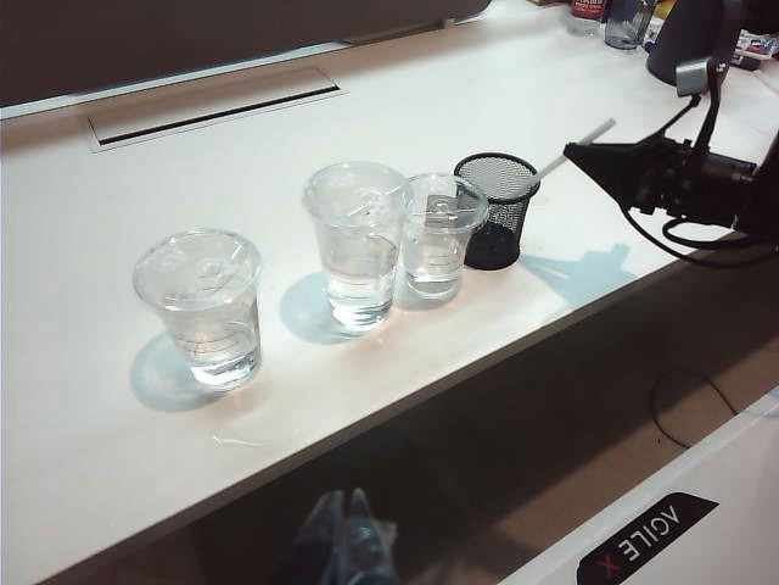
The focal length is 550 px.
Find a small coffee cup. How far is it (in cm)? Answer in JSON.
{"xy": [436, 237], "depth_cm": 51.7}
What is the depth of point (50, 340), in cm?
53.8
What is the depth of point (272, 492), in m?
1.18
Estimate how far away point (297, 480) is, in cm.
120.2
